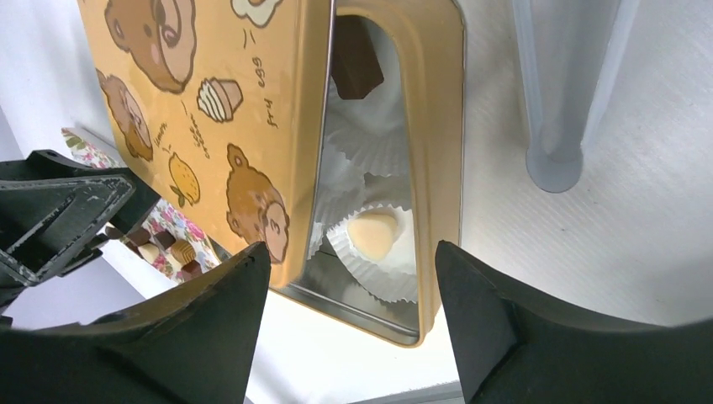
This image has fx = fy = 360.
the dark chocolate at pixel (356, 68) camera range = 0.169 m
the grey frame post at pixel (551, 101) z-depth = 0.151 m
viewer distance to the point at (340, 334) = 0.367 m
